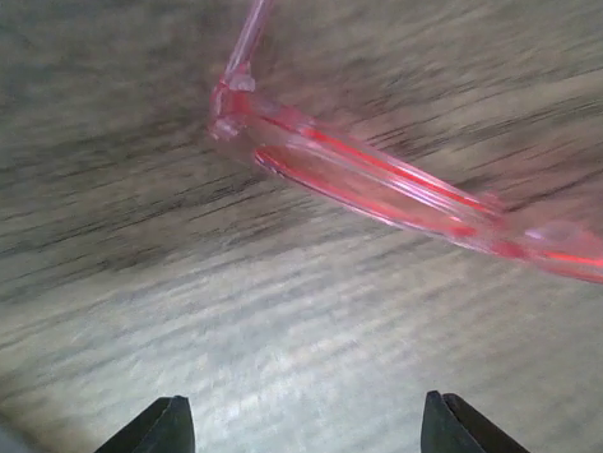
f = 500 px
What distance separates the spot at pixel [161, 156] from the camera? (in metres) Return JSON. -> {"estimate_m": 0.117}
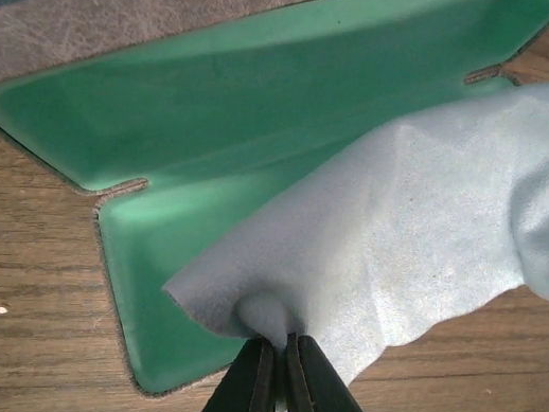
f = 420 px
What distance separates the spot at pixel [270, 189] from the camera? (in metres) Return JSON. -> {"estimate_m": 0.149}
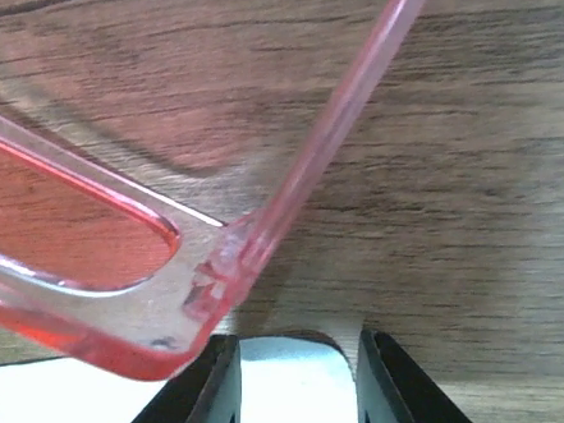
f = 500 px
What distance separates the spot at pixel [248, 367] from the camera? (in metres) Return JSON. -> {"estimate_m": 0.104}
